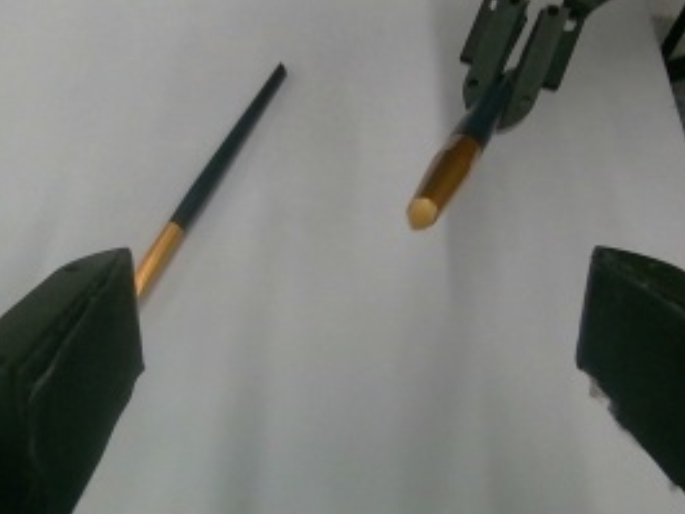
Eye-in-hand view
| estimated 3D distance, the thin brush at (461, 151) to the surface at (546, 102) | 168 mm. |
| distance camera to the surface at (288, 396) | 199 mm. |
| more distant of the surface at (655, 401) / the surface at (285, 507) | The surface at (285, 507). |
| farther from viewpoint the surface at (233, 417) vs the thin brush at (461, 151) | The surface at (233, 417). |
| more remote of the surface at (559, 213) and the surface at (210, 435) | The surface at (559, 213). |
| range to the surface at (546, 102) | 300 mm. |
